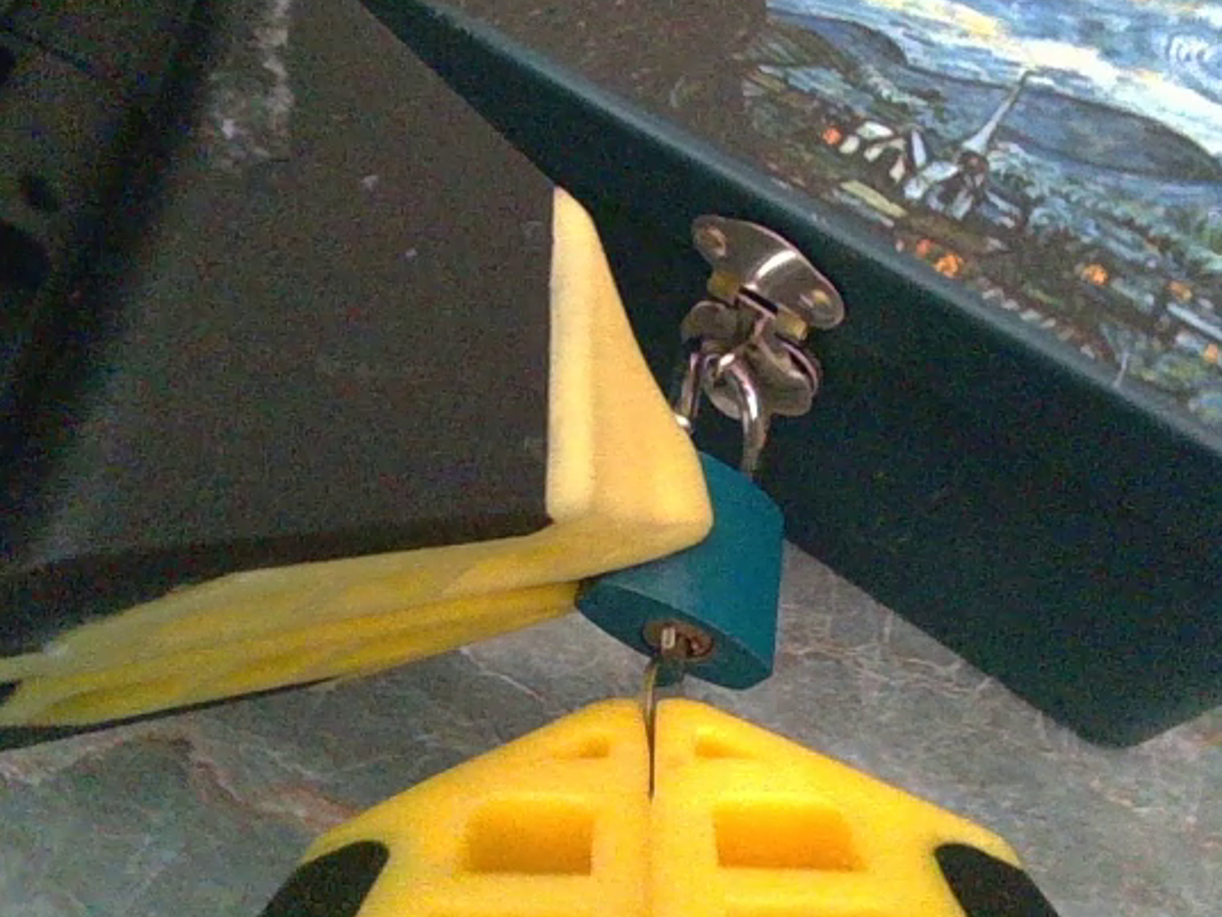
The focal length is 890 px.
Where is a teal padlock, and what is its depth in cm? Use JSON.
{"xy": [694, 610], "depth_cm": 9.3}
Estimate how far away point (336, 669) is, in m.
0.093
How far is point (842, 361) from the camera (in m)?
0.120
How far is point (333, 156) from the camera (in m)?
0.066
